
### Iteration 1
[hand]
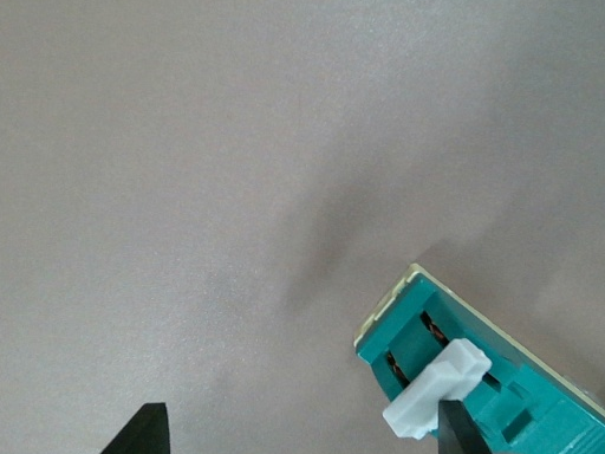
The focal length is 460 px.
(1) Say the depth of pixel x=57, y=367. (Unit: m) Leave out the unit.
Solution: 0.237
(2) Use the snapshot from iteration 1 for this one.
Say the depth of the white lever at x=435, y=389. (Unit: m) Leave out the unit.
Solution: 0.152

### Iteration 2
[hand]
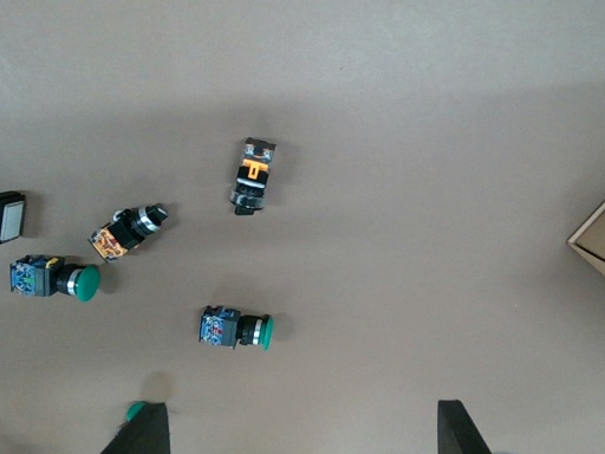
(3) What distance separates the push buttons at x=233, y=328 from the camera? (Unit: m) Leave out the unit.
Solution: 0.505
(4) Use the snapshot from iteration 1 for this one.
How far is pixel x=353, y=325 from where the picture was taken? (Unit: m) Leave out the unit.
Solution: 0.211
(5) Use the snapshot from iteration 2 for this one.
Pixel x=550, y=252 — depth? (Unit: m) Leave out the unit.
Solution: 0.504
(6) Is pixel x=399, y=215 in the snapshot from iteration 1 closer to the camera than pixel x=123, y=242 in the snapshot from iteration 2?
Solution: yep
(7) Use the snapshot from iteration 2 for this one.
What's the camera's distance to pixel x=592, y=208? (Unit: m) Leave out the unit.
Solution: 0.488
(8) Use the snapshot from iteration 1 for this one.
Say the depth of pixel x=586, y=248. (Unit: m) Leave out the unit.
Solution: 0.191
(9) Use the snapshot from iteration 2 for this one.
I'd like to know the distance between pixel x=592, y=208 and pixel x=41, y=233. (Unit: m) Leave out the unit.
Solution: 0.601
